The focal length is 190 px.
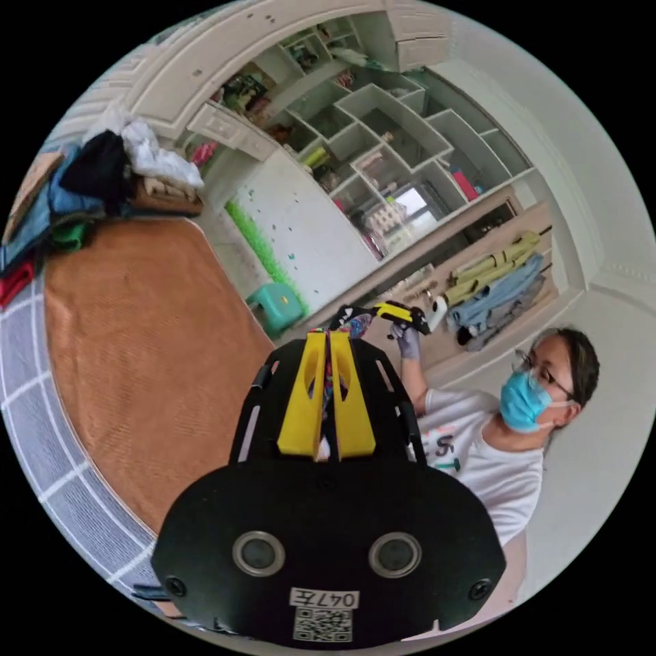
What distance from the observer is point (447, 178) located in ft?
4.95

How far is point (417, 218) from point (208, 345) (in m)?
2.31

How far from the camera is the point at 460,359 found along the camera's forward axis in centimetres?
205.4

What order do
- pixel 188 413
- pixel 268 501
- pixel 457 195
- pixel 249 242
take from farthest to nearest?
pixel 249 242
pixel 457 195
pixel 188 413
pixel 268 501

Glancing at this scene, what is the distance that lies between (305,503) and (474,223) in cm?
273.0

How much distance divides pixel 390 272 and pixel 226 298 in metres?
1.83

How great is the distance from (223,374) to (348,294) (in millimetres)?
1925

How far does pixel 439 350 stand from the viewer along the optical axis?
2.05 m

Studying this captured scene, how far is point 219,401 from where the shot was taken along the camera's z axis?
0.69m

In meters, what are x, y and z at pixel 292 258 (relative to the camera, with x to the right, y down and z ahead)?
(-0.480, -0.955, 2.314)

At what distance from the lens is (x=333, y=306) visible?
2.48 meters

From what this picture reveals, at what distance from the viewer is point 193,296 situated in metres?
0.81

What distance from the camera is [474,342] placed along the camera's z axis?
5.995 feet

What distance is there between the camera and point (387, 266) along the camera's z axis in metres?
2.12

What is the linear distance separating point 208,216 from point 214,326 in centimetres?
248.6

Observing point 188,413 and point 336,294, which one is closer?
point 188,413

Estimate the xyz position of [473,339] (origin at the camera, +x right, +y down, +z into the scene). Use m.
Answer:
(1.622, 0.071, 1.820)

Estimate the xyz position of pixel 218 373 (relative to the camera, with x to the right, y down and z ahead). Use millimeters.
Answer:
(-486, 173, 744)

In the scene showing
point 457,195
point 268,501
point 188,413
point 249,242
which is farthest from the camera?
point 249,242

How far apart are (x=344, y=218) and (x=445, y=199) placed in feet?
4.01

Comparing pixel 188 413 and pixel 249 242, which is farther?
pixel 249 242

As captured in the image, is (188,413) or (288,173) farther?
(288,173)

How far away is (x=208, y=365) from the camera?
28.39 inches
